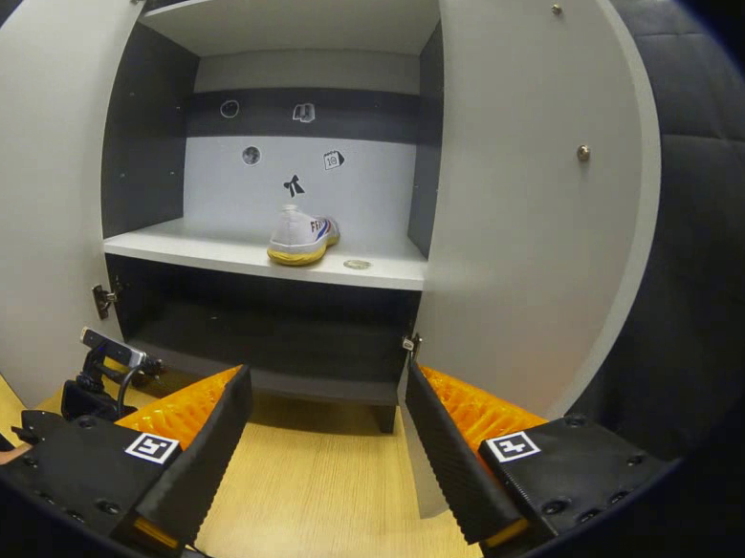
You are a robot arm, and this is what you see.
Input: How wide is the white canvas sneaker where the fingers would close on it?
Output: Around 0.064 m, I'd say.
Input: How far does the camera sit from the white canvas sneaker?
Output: I'd estimate 0.347 m.
